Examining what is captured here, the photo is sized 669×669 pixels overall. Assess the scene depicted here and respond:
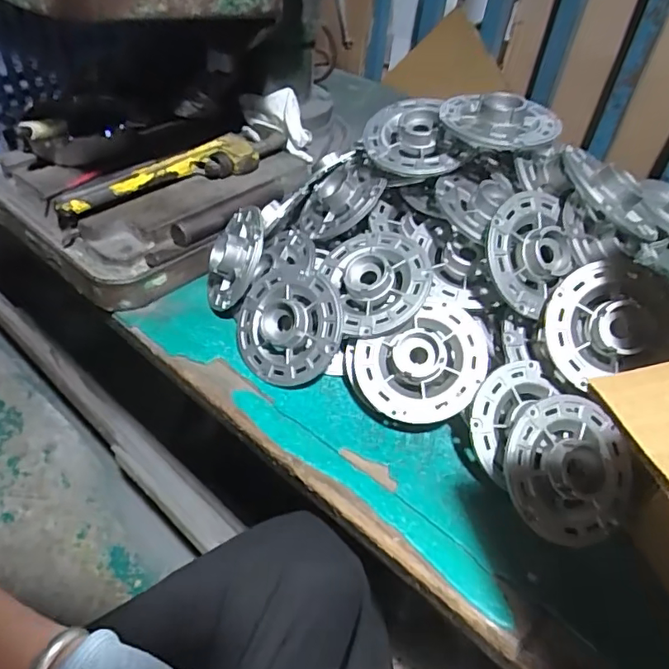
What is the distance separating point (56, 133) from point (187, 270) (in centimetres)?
22.0

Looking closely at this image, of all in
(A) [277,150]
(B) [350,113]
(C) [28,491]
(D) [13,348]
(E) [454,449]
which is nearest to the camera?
(E) [454,449]

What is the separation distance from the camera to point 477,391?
0.452m

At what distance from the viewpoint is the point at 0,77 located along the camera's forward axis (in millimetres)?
710

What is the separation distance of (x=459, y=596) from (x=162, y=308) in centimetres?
39.5

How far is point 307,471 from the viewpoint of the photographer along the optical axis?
456 millimetres

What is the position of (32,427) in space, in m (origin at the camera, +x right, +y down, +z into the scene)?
(-0.702, 0.216, 1.280)

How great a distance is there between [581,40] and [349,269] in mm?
615

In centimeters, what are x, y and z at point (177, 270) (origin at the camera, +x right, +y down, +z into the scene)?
(-16.9, -6.9, 59.3)

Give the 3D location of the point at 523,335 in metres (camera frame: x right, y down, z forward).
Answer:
(0.165, 0.001, 0.481)

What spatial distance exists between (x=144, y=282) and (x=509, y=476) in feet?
1.291

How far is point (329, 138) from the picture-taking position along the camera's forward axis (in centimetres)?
80.7

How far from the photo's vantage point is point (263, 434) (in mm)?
476

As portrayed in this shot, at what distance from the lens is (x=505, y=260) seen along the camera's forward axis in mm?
455

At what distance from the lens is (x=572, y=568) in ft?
1.315

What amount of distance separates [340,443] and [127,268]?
292 mm

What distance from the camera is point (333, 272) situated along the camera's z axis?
527 millimetres

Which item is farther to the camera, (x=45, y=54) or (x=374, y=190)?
(x=45, y=54)

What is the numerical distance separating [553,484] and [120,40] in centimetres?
78.2

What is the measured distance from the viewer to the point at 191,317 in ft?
1.898

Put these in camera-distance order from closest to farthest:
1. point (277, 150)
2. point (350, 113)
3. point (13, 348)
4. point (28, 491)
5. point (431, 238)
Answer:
point (431, 238) < point (277, 150) < point (350, 113) < point (28, 491) < point (13, 348)

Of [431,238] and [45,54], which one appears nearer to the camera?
[431,238]
